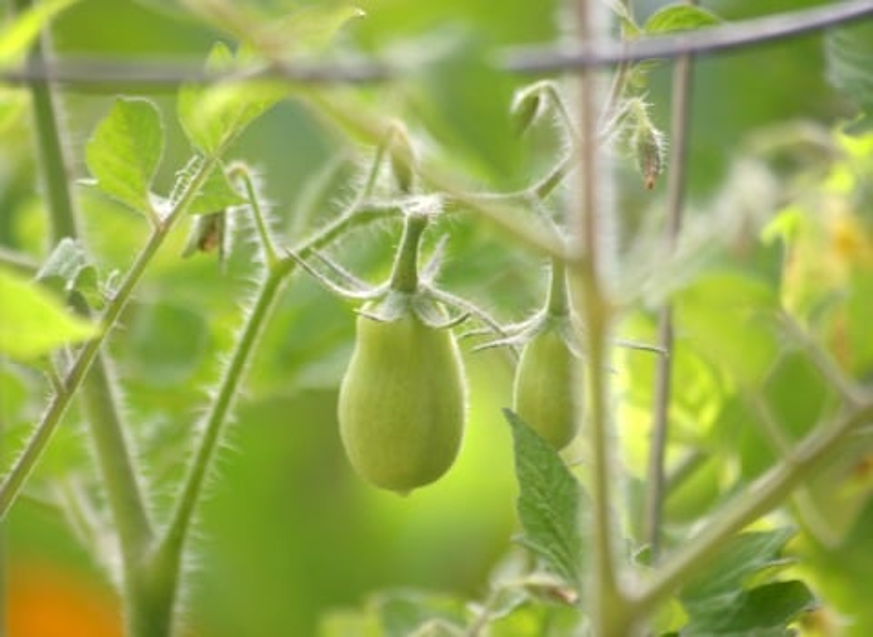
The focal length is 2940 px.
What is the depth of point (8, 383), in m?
0.626
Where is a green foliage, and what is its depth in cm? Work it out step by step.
Location: (550, 505)
Opposite edges: (511, 412), (575, 586)
Span in pixels = sqrt((575 - 511)**2 + (586 - 412)**2) = 185 px
Actual span ~ 3.1 cm
Depth = focal length * actual span / span in pixels = 2940 * 3.1 / 185 = 49.3 cm
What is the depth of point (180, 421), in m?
0.660
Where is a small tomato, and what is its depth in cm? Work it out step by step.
Location: (402, 401)
Opposite edges: (401, 492), (406, 308)
Span in pixels = sqrt((406 - 401)**2 + (492 - 308)**2) = 184 px
Actual span ~ 3.1 cm
Depth = focal length * actual span / span in pixels = 2940 * 3.1 / 184 = 49.5 cm
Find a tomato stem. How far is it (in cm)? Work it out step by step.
Location: (408, 255)
Opposite edges: (401, 290), (417, 215)
Span in pixels = sqrt((417 - 401)**2 + (290 - 215)**2) = 77 px
Actual span ~ 1.3 cm
Depth = focal length * actual span / span in pixels = 2940 * 1.3 / 77 = 49.6 cm
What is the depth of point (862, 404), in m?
0.454
